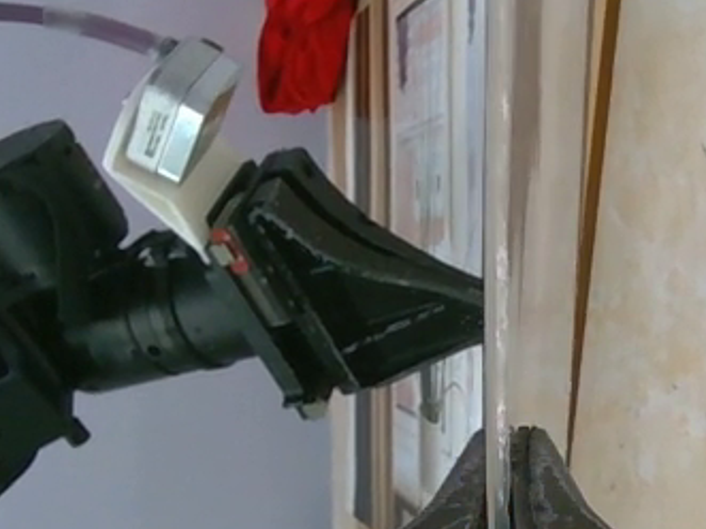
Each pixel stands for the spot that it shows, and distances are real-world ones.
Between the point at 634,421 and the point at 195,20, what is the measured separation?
67.0cm

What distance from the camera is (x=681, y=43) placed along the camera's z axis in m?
0.318

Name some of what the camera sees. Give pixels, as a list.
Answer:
- thin clear sheet (498, 122)

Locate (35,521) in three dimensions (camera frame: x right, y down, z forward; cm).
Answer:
(-27.2, 22.6, 86.1)

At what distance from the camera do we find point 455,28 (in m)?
0.526

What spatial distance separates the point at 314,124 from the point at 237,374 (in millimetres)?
247

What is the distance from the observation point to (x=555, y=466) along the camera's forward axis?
119 mm

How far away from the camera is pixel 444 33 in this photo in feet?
1.778

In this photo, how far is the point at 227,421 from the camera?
0.898 meters

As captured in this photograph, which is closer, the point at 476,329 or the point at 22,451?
the point at 476,329

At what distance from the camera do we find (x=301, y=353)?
0.392 m

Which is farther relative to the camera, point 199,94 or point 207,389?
point 207,389

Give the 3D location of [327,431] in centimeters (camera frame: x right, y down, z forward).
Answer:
(-2.2, 16.5, 92.0)

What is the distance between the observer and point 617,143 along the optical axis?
1.174ft

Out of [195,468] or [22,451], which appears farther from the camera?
[195,468]

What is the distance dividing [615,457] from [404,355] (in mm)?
98

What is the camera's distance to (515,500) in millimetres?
107

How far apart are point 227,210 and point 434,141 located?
210mm
